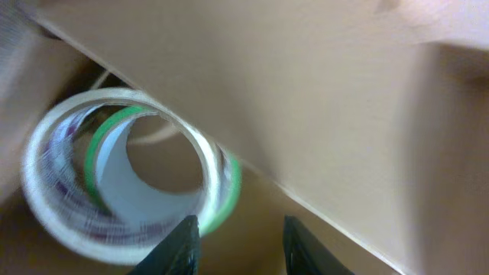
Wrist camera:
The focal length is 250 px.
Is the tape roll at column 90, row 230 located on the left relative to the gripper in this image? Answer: yes
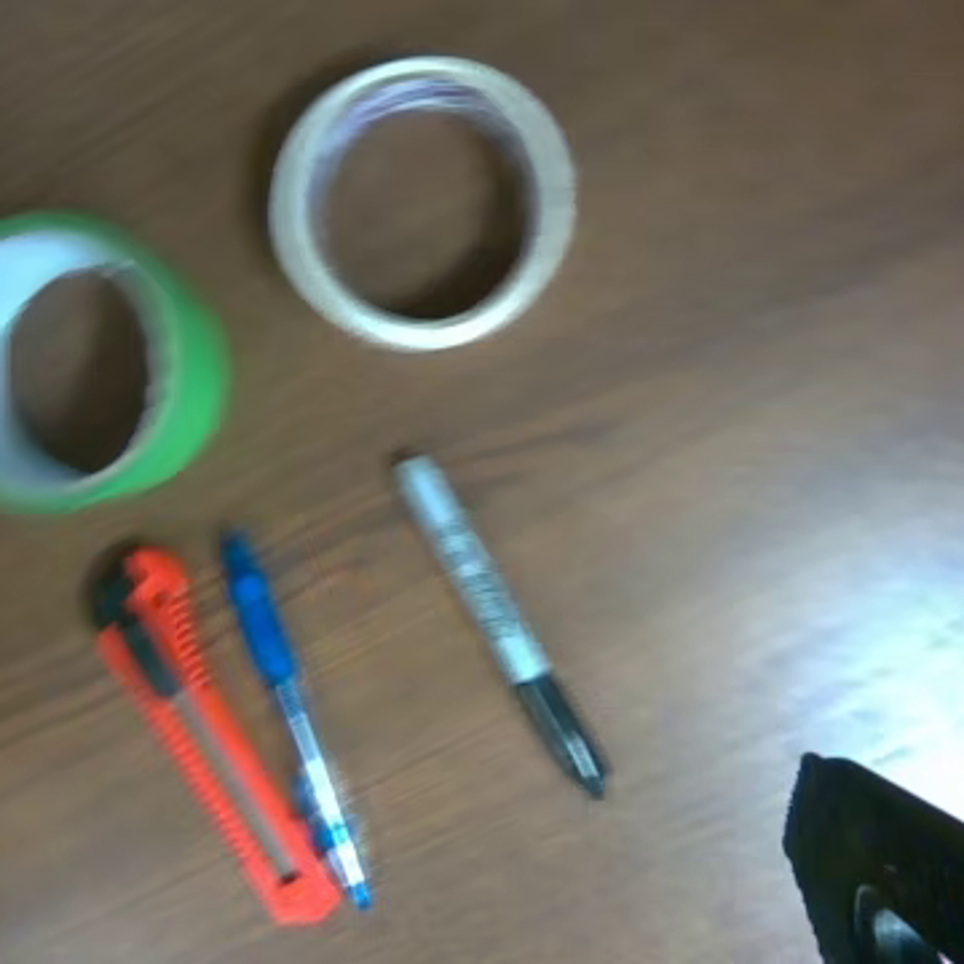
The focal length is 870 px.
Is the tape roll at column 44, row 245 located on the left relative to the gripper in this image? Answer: yes
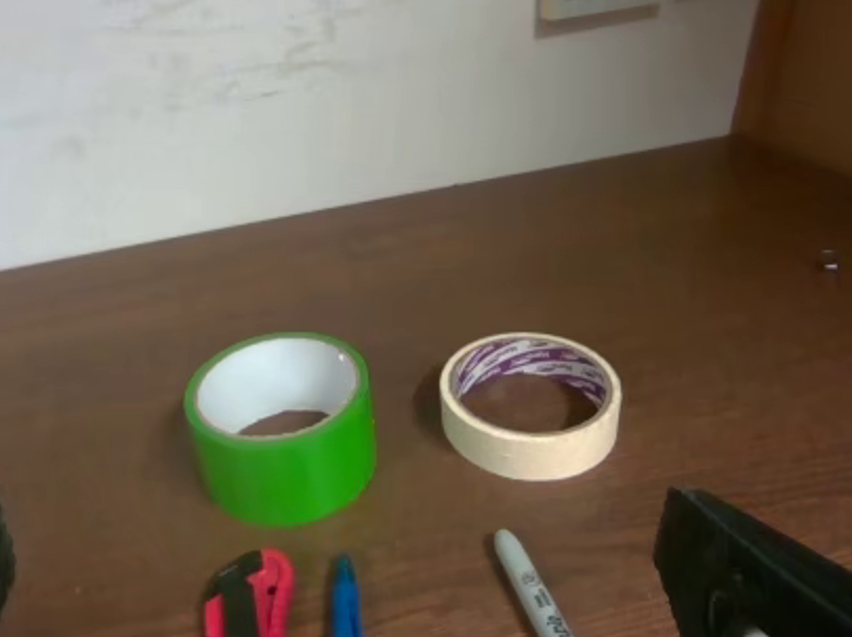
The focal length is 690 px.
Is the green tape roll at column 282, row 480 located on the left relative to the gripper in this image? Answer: yes
